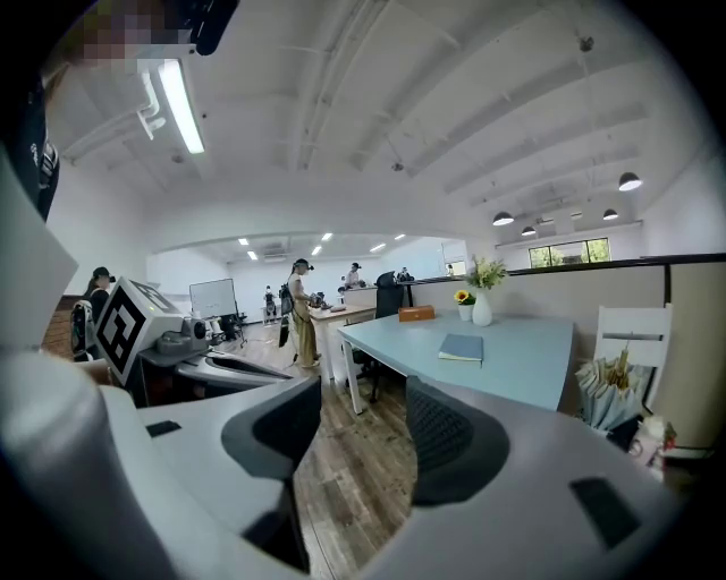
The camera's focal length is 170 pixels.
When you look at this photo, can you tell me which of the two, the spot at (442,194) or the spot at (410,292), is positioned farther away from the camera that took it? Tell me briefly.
Probably the spot at (442,194).

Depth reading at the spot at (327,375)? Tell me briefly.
2.00 m or so.

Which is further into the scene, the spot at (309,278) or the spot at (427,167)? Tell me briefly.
The spot at (309,278), by depth.

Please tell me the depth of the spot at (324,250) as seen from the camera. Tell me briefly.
Close to 5.64 m.

